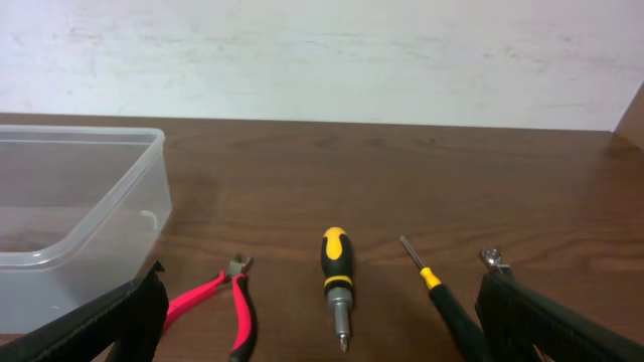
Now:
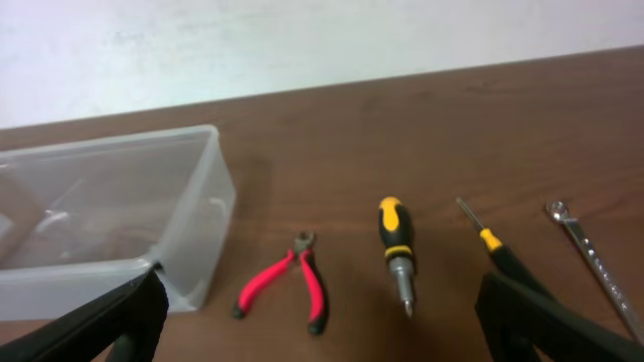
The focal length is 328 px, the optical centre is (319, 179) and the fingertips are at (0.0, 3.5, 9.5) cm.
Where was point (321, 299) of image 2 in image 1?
[249, 326]
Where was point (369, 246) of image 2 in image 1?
[308, 276]
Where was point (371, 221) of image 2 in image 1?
[313, 251]
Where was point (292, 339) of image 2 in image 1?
out of view
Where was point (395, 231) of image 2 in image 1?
[338, 261]
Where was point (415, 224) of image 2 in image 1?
[357, 257]
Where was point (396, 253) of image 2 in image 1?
[337, 283]
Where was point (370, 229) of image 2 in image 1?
[311, 259]
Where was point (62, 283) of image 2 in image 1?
out of view
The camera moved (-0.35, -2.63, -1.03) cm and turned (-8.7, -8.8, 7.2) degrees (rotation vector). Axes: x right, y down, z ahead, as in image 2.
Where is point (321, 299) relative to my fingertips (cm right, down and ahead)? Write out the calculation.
Same point in image 1: (249, 326)
Lens distortion: small
Without the rotation = (249, 326) rotated by (8.7, 8.8, -7.2) degrees = (317, 272)
Shift in y = 272 - 299 = -27 px
Pixels from centre = 272 - 179 = 93 px
Depth = (focal length * move down - pixels from centre * move ahead) / shift = (328 * (-2.63) - 93 * (-1.03)) / (-27) = (-862.64 - (-95.79)) / (-27) = -766.85 / (-27) = 28.4 cm
Right of the camera = (x - centre x) * depth / focal length = (321 - 319) * 28.4 / 328 = 0.2 cm
Down from the camera = (y - centre y) * depth / focal length = (299 - 179) * 28.4 / 328 = 10.4 cm
From the fingertips = (right, down, depth) - fingertips = (0.2, 10.4, 28.4) - (0.0, 3.5, 9.5) = (0.2, 6.9, 18.9) cm
Would the fingertips close on that exact spot? no
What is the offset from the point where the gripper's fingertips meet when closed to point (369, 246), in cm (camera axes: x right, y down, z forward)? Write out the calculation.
Same point in image 1: (308, 276)
Lens distortion: small
Without the rotation = (308, 276) rotated by (8.7, 8.8, -7.2) degrees = (367, 222)
Shift in y = 222 - 246 = -24 px
Pixels from centre = 222 - 179 = 43 px
Depth = (focal length * move down - pixels from centre * move ahead) / shift = (328 * (-2.63) - 43 * (-1.03)) / (-24) = (-862.64 - (-44.29)) / (-24) = -818.35 / (-24) = 34.1 cm
Right of the camera = (x - centre x) * depth / focal length = (369 - 319) * 34.1 / 328 = 5.2 cm
Down from the camera = (y - centre y) * depth / focal length = (246 - 179) * 34.1 / 328 = 7.0 cm
From the fingertips = (right, down, depth) - fingertips = (5.2, 7.0, 34.1) - (0.0, 3.5, 9.5) = (5.2, 3.5, 24.6) cm
Would the fingertips close on that exact spot? no
